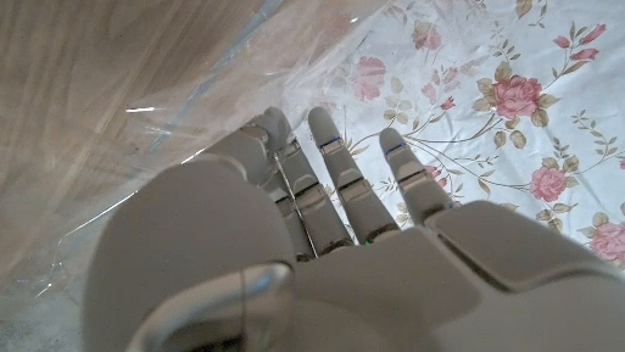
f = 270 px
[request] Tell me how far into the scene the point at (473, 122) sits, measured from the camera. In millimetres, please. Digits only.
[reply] 432
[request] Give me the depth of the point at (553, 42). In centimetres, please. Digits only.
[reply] 37.4
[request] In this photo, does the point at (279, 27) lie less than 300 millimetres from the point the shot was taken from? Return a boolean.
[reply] true
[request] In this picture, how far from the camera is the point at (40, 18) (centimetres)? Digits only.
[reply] 10.5
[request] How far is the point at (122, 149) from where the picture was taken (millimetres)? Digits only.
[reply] 241
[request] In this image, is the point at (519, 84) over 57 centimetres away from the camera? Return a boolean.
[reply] false
